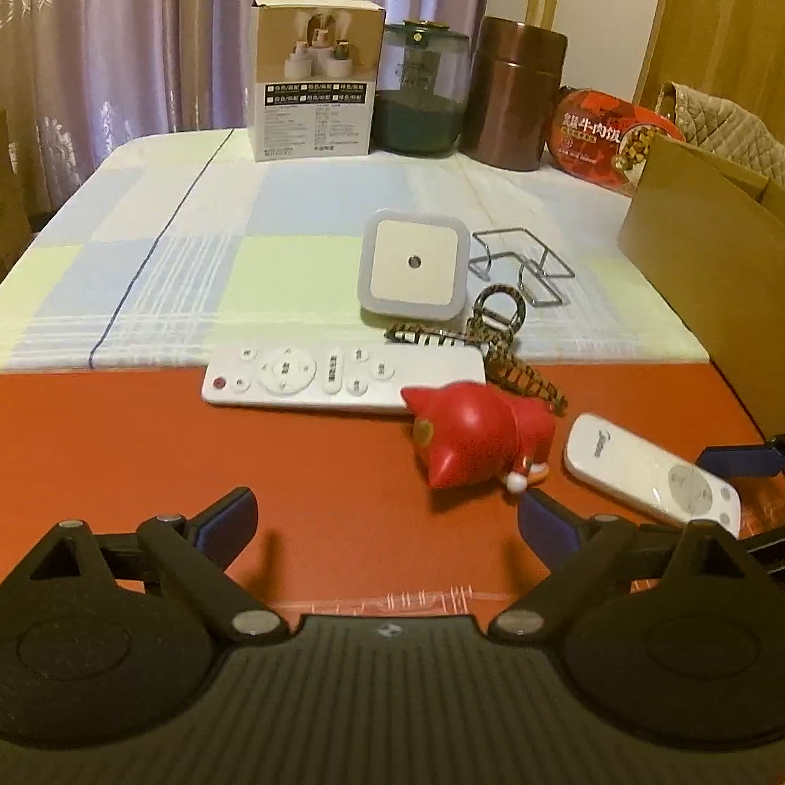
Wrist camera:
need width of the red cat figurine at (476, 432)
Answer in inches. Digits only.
1.7

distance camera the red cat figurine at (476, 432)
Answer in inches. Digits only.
7.1

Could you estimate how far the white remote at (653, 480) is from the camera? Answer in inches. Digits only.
7.9

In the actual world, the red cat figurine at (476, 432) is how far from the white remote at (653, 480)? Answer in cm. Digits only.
10.6

